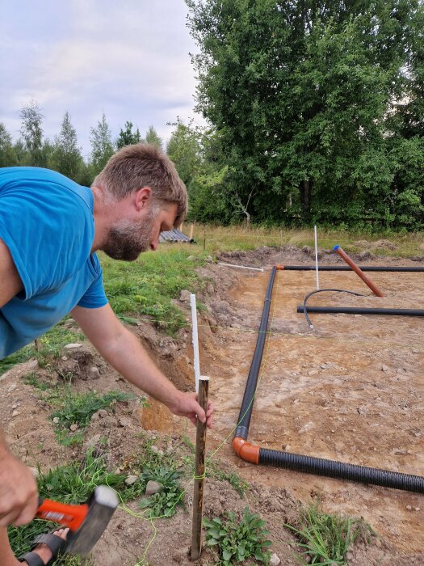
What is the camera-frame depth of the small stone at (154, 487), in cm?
211.7
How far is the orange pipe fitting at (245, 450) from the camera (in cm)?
276.4
